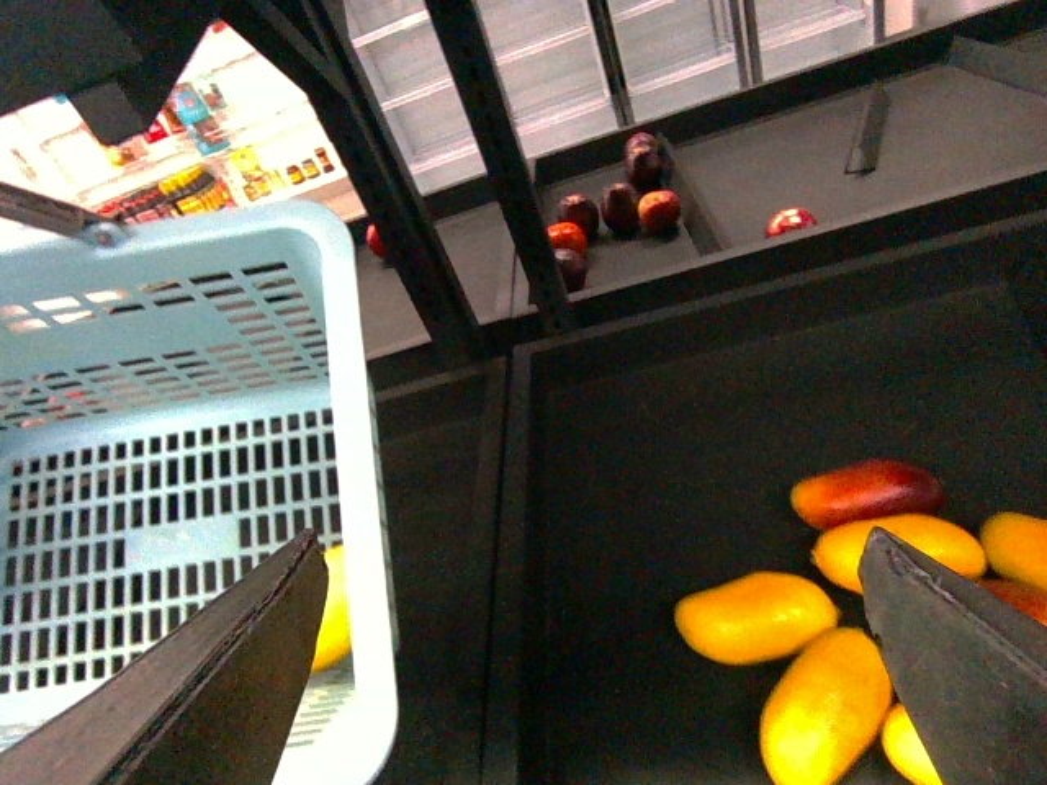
Operator: Estimate how far from the lens the basket at <352, 493> is.
Robot: About 30.7 centimetres
Operator: Would a 2.7 centimetres slot accommodate the mango at <761, 615> widthwise? Yes or no?
Robot: No
Operator: Looking at this picture, how long is the mango at <761, 615>?
Robot: About 11.2 centimetres
